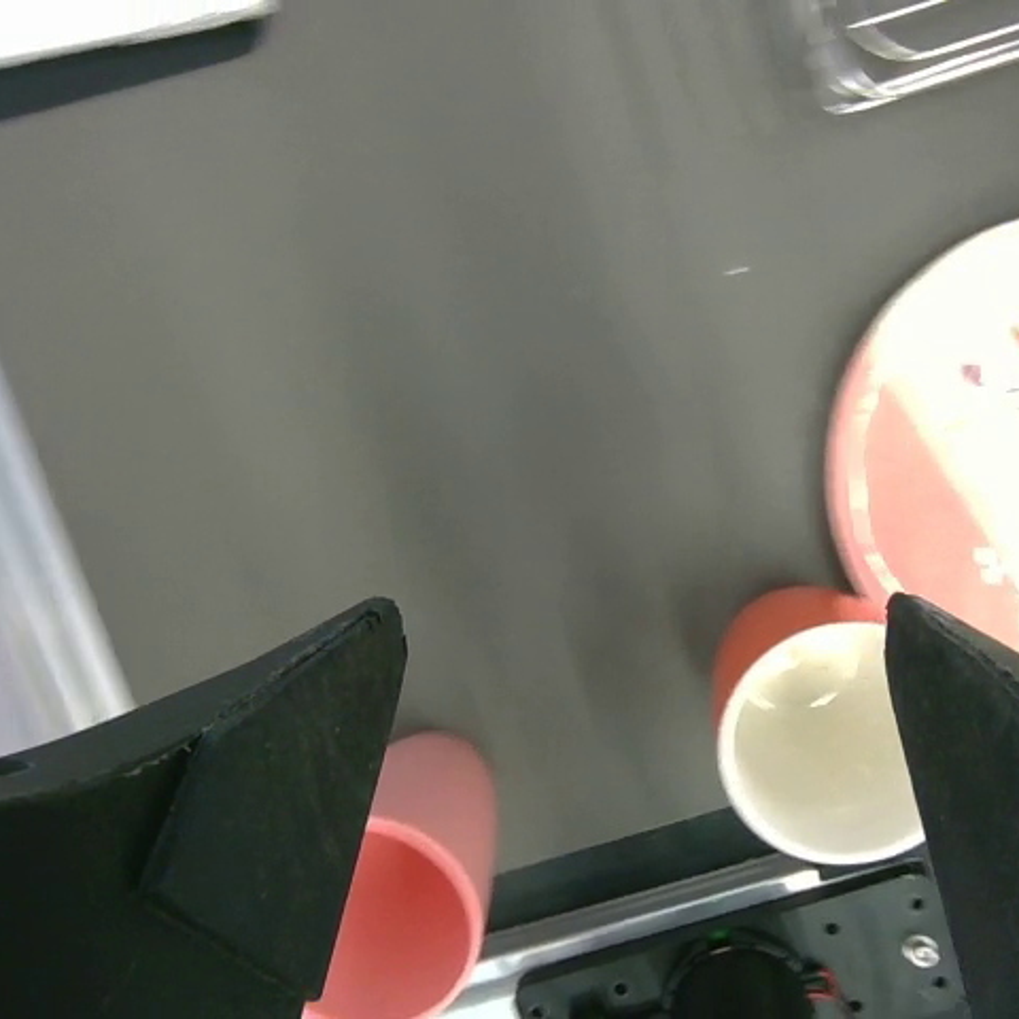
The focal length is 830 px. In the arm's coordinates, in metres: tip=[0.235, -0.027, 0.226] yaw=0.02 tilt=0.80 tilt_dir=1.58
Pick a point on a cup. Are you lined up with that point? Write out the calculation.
Cup: at (809, 748)
Going straight down, the gripper lands at: (640, 521)
Error right in the picture ≈ 0.067 m
Error up in the picture ≈ -0.087 m
Picture right, in the arm's axes = (cos(yaw), sin(yaw)) = (cos(0.02), sin(0.02)) = (1.000, 0.020)
Picture up, in the arm's axes = (-sin(yaw), cos(yaw)) = (-0.020, 1.000)
Move = error right · picture right + error up · picture up = 0.067 · (1.000, 0.020) + (-0.087) · (-0.020, 1.000) = (0.069, -0.086) m
Goal = tip + move = (0.235, -0.027) + (0.069, -0.086) = (0.304, -0.113) m
Length of the move = √(0.069² + (-0.086)²) = 0.110 m
Lined up (within 0.02 m)? 0.110 ≥ 0.02, so no
